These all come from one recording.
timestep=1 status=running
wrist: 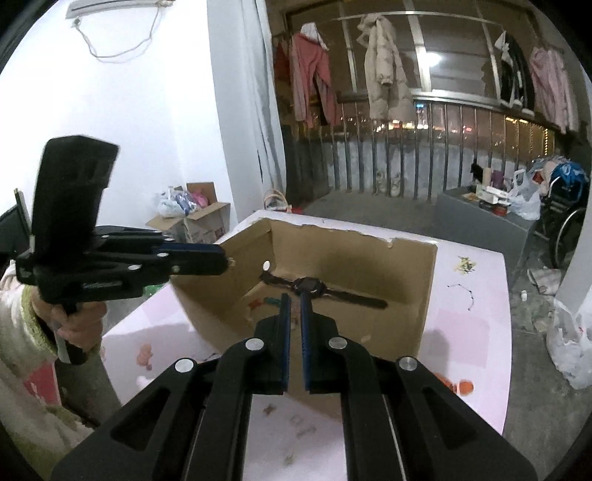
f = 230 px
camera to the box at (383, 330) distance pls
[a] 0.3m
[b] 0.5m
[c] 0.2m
a
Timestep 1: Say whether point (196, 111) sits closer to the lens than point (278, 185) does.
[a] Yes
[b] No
a
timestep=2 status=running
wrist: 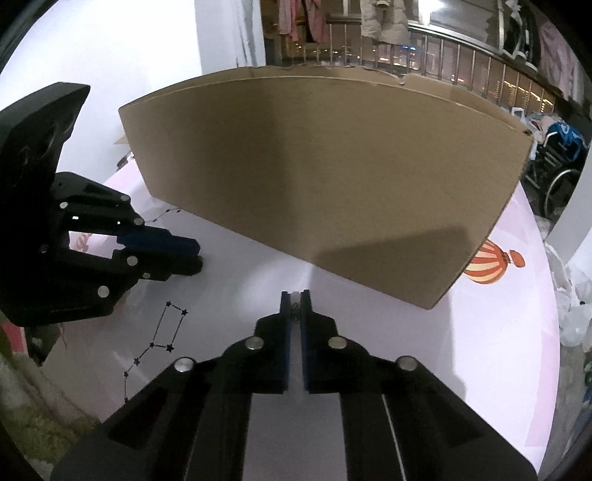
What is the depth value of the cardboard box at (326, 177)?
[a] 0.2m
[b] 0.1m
b
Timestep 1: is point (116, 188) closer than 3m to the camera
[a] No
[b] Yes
b
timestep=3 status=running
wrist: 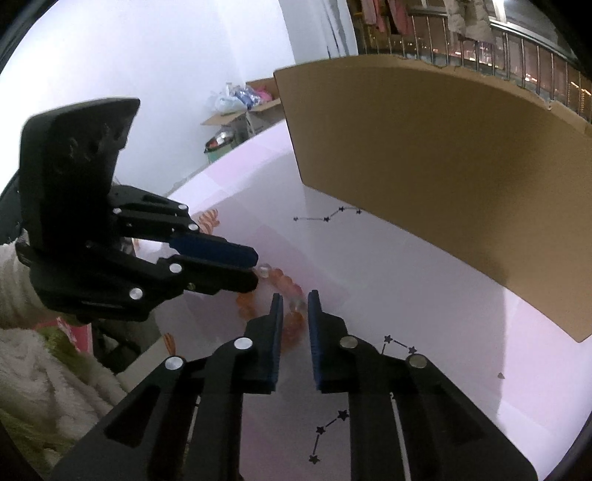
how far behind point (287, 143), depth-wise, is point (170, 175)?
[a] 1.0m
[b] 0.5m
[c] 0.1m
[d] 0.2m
a
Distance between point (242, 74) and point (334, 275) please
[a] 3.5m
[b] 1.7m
b
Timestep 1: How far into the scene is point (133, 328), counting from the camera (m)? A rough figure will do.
0.3m
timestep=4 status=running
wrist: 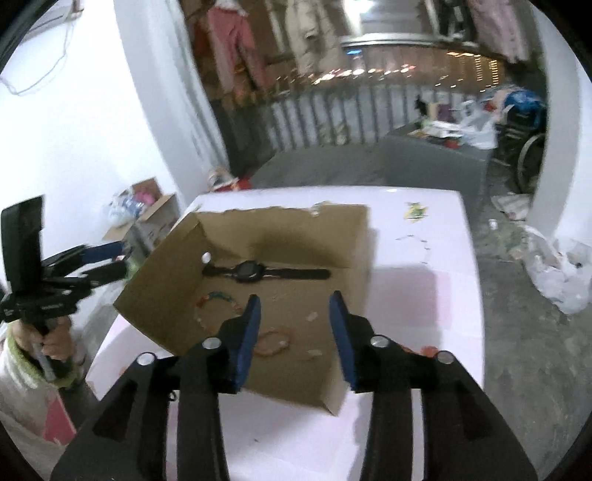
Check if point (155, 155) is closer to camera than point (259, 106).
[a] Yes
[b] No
a
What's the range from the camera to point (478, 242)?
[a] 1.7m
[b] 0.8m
b
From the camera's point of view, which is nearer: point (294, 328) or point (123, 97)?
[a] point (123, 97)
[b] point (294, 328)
b
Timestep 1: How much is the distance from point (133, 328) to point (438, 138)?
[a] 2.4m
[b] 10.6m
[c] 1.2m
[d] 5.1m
a
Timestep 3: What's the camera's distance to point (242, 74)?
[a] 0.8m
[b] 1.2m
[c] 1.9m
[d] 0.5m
b
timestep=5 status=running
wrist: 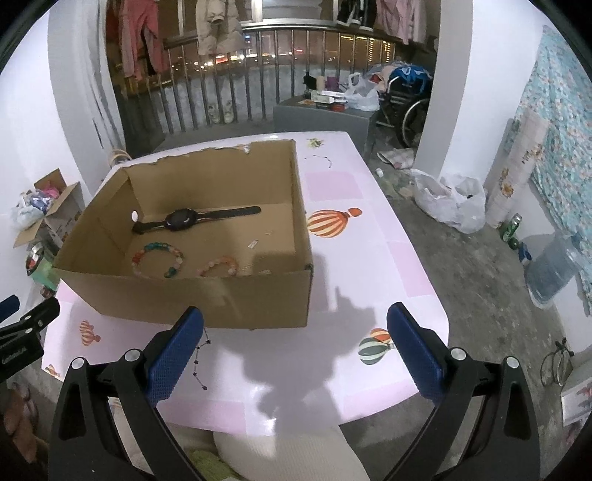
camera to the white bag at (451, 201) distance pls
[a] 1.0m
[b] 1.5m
a
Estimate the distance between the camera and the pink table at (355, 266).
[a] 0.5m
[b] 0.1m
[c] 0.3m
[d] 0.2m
c
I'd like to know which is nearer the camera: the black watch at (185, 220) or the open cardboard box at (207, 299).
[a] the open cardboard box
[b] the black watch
a
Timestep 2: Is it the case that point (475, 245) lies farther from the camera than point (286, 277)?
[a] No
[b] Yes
a
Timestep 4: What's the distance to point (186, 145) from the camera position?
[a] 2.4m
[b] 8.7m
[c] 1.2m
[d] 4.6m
c
